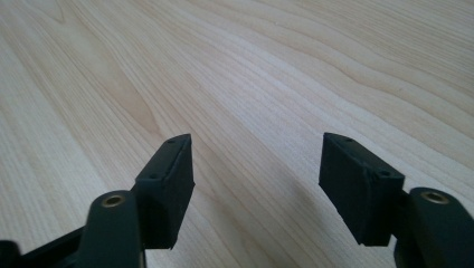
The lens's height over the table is 4.7 inches.
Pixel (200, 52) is 0.0 inches above the table.
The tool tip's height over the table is 0.6 inches.
